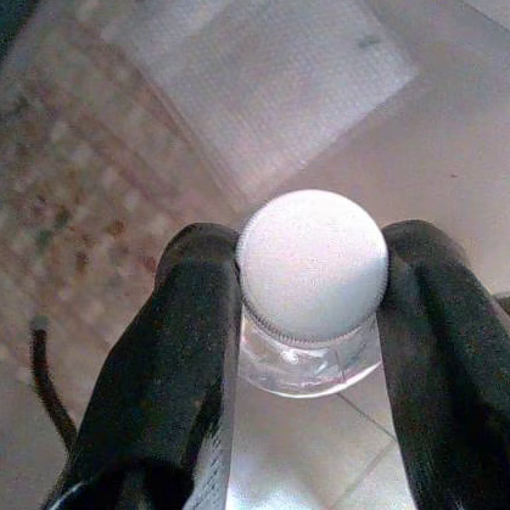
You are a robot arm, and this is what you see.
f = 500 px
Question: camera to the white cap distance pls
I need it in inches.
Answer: roughly 3.4 inches

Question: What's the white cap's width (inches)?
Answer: roughly 1.0 inches

